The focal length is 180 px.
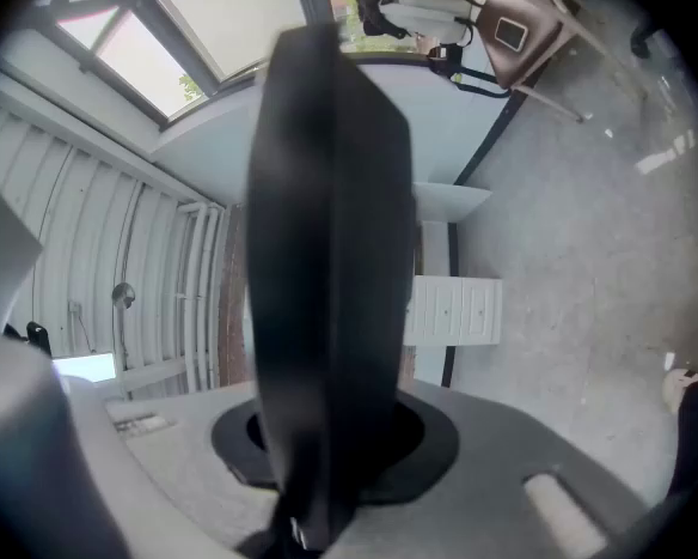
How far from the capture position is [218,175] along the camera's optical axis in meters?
1.384

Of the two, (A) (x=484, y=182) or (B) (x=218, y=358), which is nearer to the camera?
(A) (x=484, y=182)

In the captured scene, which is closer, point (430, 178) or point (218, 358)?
point (430, 178)

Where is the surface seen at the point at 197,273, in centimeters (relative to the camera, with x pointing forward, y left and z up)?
(157.5, 161.3, 6.3)

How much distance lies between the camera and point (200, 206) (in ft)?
4.867

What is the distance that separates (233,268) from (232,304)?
0.418 m

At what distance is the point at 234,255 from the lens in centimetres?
188.1

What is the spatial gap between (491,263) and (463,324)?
19.34 inches

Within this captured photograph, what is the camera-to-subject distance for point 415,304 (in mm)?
982

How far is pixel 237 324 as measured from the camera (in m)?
1.804

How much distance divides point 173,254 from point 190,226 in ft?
1.282

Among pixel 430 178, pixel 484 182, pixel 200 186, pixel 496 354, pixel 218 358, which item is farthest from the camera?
pixel 218 358

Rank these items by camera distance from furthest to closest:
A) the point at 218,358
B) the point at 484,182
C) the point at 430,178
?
the point at 218,358, the point at 430,178, the point at 484,182

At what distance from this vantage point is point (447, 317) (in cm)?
95.8

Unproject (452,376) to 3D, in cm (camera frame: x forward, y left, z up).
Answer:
(145.7, -97.3, -90.1)

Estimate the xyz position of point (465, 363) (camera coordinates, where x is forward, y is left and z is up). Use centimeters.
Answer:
(128.1, -96.6, -68.7)

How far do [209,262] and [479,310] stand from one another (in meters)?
2.524

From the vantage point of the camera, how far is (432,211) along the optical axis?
1389 millimetres

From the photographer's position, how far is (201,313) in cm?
156.3

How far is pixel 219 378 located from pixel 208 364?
0.296 metres

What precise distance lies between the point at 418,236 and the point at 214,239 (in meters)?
2.211

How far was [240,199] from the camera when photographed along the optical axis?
72.79 inches

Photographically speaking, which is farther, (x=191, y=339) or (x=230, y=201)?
(x=230, y=201)
